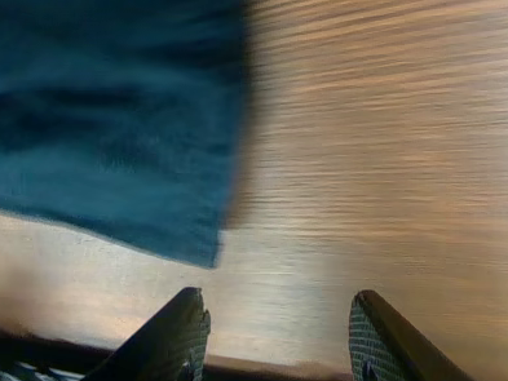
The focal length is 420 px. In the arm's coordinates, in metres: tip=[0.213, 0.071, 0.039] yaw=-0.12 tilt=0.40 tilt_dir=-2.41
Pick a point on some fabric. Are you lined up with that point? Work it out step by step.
Fabric: pixel (57, 72)
Where the gripper would land: (321, 161)
Offset right in the picture: about -0.084 m
Offset up in the picture: about 0.022 m
Picture right, in the arm's axes = (cos(yaw), sin(yaw)) = (cos(-0.12), sin(-0.12)) = (0.993, -0.120)
Picture up, in the arm's axes = (-sin(yaw), cos(yaw)) = (0.120, 0.993)
Move = offset right * picture right + offset up * picture up = -0.084 * (0.993, -0.120) + 0.022 * (0.120, 0.993) = (-0.081, 0.032) m
New position = tip + move = (0.213, 0.071) + (-0.081, 0.032) = (0.132, 0.103) m
Length of the move = sqrt((-0.081)^2 + 0.032^2) = 0.087 m
Lined up (within 0.02 m)? 0.087 >= 0.02, so no
